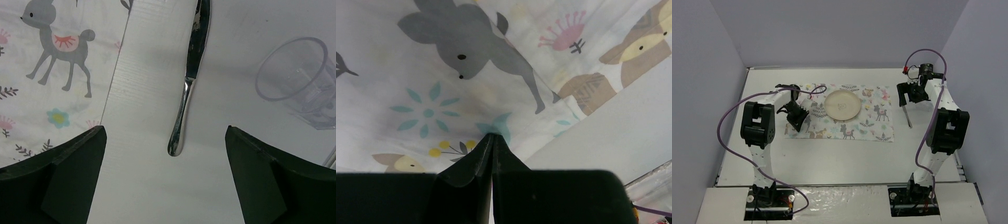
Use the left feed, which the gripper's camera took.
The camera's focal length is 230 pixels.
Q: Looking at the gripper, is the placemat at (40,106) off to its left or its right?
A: left
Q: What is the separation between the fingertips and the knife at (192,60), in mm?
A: 100 millimeters
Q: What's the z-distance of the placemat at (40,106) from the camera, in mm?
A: 256 millimeters
